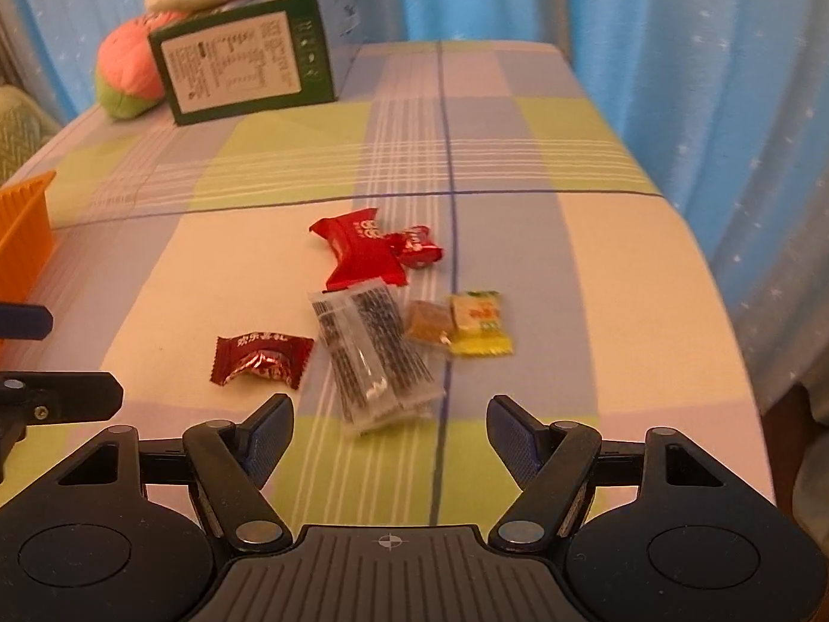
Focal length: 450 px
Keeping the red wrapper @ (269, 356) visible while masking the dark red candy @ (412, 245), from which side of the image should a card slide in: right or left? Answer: right
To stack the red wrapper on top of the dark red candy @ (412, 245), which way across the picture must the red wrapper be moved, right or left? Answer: right
